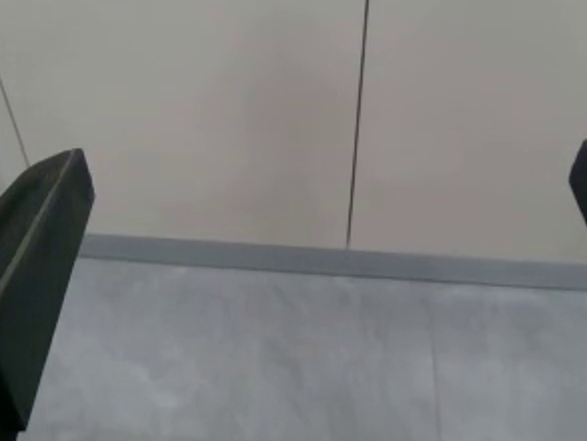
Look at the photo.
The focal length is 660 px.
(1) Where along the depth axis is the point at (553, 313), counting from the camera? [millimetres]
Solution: About 963 millimetres.
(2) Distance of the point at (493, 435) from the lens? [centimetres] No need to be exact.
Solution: The camera is 83 centimetres from the point at (493, 435).
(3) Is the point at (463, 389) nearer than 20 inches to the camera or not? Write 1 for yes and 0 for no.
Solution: 0
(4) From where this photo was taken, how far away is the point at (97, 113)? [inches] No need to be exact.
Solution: It's 30 inches away.
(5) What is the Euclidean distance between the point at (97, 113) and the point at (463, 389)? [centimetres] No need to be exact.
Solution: The distance is about 59 centimetres.
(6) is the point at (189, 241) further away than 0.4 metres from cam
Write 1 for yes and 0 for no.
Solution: 1
